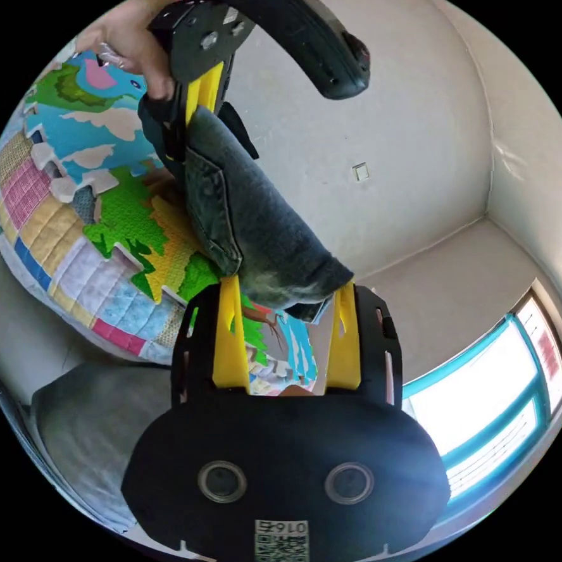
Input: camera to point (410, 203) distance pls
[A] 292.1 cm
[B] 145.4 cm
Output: [B]
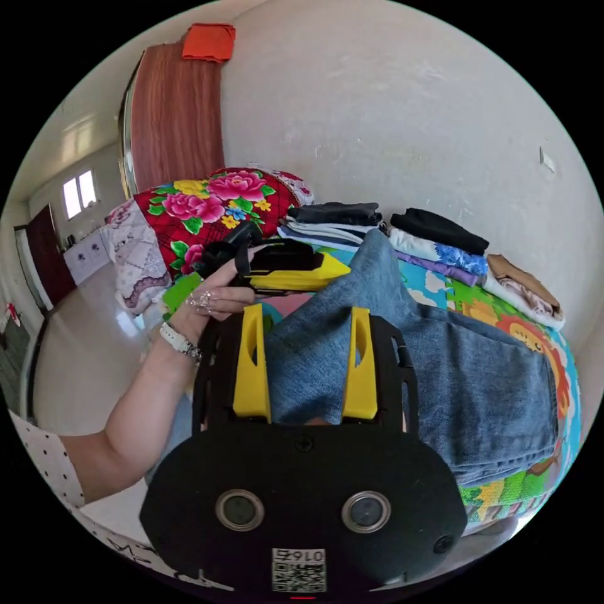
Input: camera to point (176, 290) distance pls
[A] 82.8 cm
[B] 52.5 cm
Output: [B]
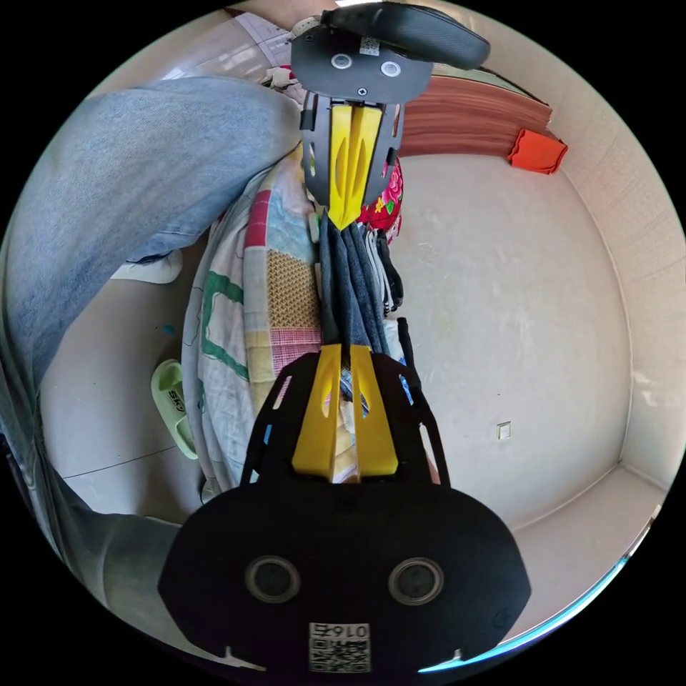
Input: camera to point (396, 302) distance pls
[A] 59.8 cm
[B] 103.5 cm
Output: [B]
